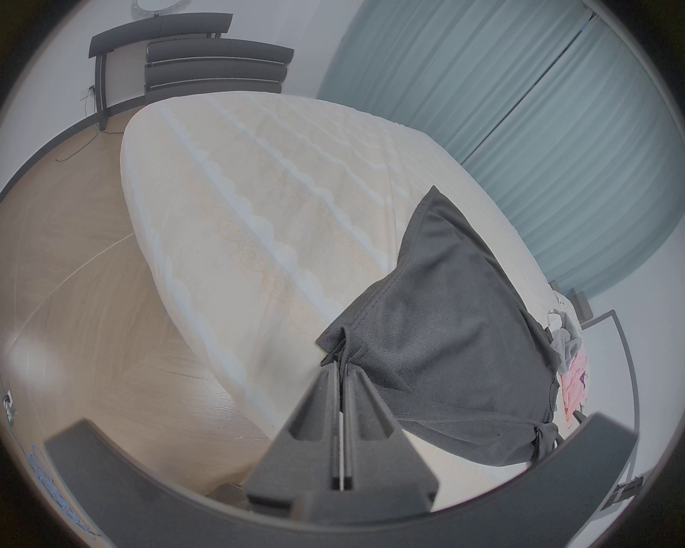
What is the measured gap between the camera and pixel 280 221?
142 millimetres

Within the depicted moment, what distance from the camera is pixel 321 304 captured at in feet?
0.41

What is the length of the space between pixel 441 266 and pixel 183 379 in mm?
586

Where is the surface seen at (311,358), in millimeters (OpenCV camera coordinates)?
(-19, 53, 108)

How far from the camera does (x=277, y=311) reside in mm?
113

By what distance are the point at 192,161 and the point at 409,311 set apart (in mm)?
244

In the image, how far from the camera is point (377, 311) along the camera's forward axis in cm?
13.2

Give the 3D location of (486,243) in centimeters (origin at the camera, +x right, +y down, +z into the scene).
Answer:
(33.9, -7.1, 36.1)

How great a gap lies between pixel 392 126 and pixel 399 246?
2.276ft

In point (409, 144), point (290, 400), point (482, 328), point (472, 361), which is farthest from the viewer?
point (409, 144)

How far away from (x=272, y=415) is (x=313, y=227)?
5.56 inches

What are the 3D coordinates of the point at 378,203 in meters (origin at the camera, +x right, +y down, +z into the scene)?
(0.044, -0.083, 0.210)

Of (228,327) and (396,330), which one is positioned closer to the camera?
(228,327)

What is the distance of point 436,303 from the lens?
16.6 cm

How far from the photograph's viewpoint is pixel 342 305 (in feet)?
0.43

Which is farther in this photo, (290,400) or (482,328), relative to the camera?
(482,328)

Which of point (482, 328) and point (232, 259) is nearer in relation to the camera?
point (232, 259)

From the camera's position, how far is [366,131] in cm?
37.4

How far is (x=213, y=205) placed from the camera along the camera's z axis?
123 mm

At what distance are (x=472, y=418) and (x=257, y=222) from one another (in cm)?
25.8

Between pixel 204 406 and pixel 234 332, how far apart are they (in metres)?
0.45

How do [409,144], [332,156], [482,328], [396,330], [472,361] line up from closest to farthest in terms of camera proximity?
1. [396,330]
2. [472,361]
3. [482,328]
4. [332,156]
5. [409,144]

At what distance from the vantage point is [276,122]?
0.22m
